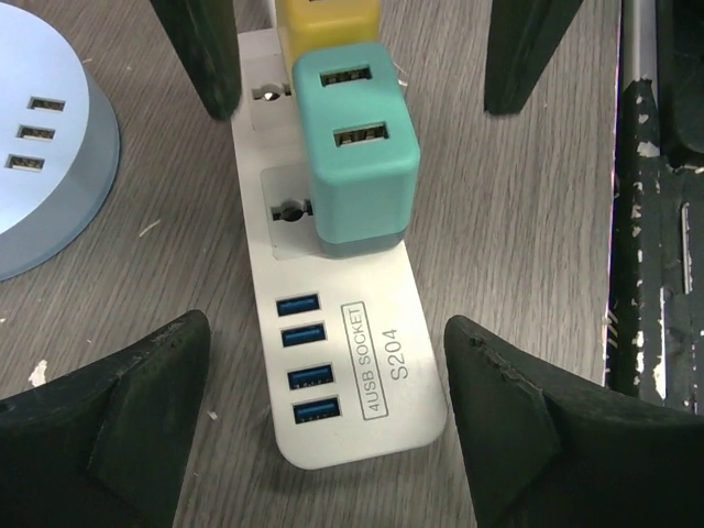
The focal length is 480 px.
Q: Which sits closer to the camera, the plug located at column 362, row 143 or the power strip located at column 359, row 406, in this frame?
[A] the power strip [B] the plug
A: [B] the plug
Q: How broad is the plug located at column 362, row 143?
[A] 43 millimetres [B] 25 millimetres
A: [B] 25 millimetres
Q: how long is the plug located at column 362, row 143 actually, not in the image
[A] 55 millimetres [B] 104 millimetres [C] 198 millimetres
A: [A] 55 millimetres
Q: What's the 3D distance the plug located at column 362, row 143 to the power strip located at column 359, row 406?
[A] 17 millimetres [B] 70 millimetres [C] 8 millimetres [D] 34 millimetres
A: [B] 70 millimetres
